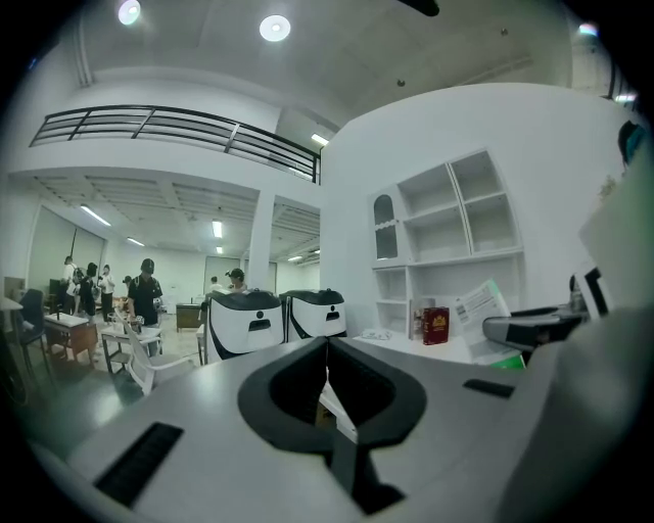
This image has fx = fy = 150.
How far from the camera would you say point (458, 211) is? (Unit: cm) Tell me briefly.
From the lens, point (458, 211) is about 81.7 cm away.

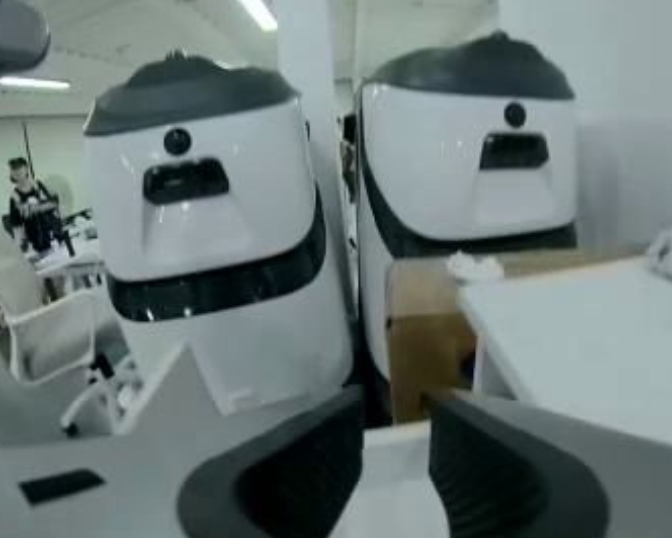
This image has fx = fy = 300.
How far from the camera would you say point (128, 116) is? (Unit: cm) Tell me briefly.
From the lens, point (128, 116) is about 52.3 cm away.

